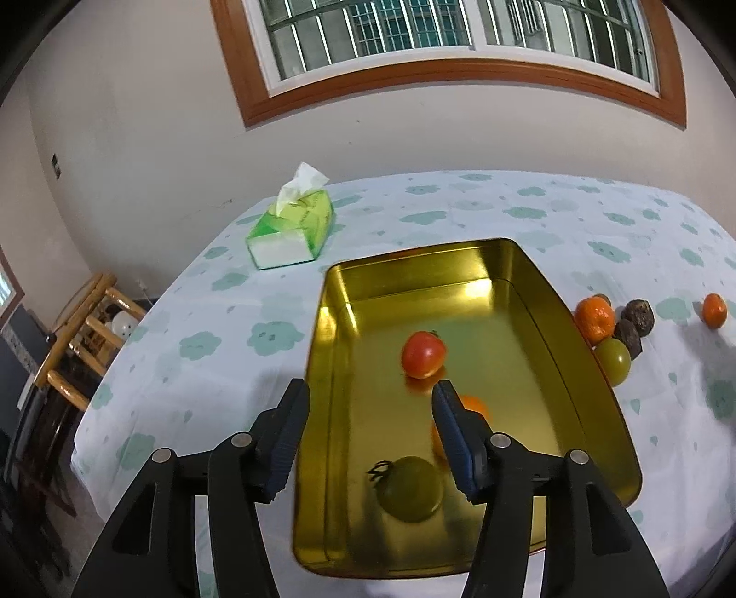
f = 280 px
Operator: Tell me the distance from the viewpoint to the spot at [470, 372]. In inches, please. Round it.
Robot: 8
Operator: Work out how far the spot at [348, 221] is from the camera's viewpoint. In inches, please. Round it.
Robot: 17
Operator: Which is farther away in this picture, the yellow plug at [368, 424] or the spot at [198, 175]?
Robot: No yellow plug in view.
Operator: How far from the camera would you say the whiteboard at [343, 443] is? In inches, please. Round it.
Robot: Not in view.
Operator: What's the z-distance of the green tissue pack from the camera? In inches, please. Round it.
Robot: 13
Operator: Point to a gold tin tray, then give the depth in inches.
Robot: [571, 331], 6 inches
Operator: Not the pixel distance, the real one: how far is the spot at [335, 252] from the green tomato at [411, 486]? In inches, please. Round it.
Robot: 12
